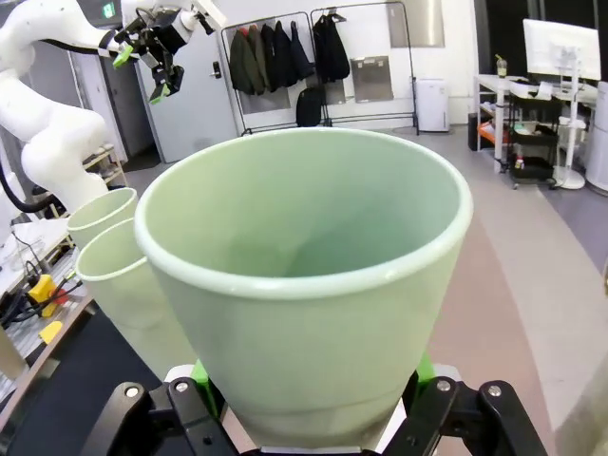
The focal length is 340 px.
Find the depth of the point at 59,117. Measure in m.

approx. 0.565 m

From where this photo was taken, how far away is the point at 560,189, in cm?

approx. 210.6 cm

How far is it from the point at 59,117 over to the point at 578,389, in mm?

approx. 1837 mm

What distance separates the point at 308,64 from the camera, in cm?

approx. 335.0 cm

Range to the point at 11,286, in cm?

approx. 70.8 cm

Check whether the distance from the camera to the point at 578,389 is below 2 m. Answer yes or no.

yes

